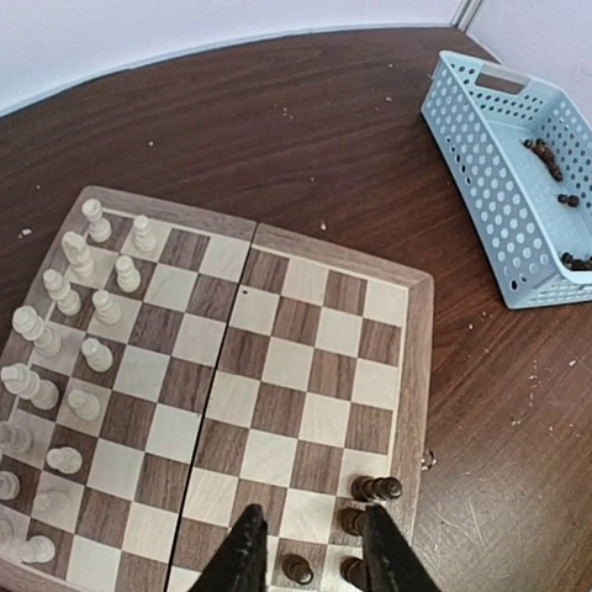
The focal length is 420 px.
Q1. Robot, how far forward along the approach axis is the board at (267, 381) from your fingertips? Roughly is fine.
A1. 6 inches

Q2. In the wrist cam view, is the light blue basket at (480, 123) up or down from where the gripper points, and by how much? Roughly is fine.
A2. Up: 4 inches

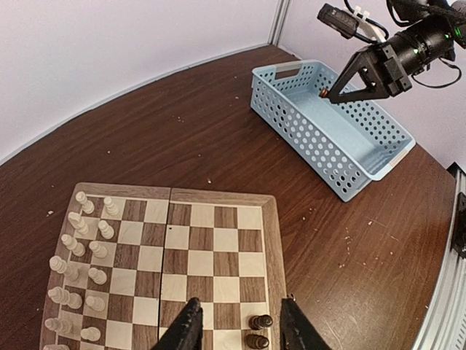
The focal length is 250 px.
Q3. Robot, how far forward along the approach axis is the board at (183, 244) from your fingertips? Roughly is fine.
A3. 6 inches

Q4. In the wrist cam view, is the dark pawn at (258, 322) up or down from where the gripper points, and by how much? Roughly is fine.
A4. Down: 5 inches

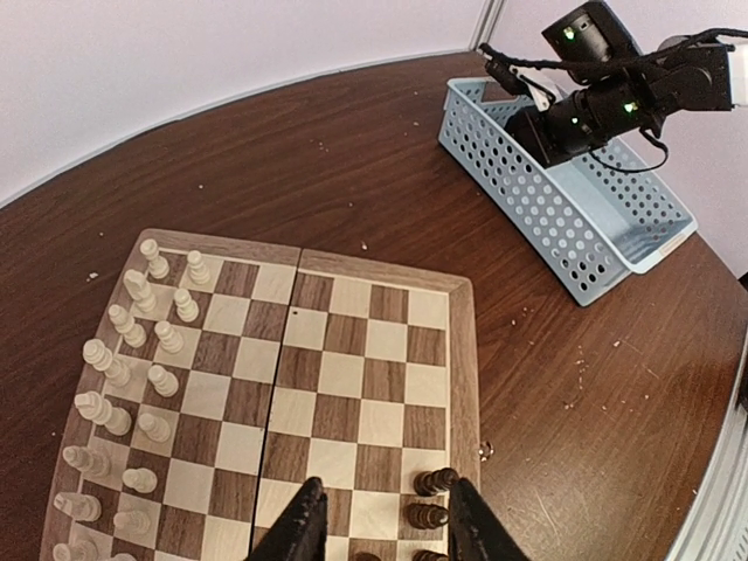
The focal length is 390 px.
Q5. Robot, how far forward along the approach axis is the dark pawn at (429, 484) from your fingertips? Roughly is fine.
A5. 3 inches

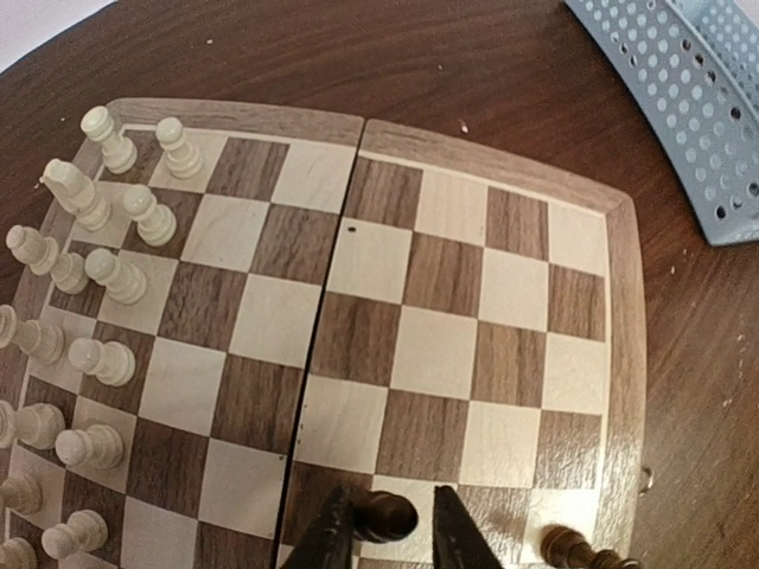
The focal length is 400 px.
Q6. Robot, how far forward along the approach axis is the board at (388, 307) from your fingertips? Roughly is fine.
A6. 3 inches

